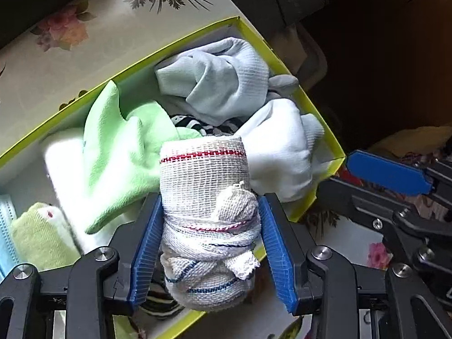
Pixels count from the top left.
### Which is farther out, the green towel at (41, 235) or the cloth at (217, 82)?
cloth

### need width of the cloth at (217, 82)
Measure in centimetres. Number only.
5.5

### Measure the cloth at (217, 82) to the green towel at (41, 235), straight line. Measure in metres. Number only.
0.139

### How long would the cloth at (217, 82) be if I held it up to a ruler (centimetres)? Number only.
7.8

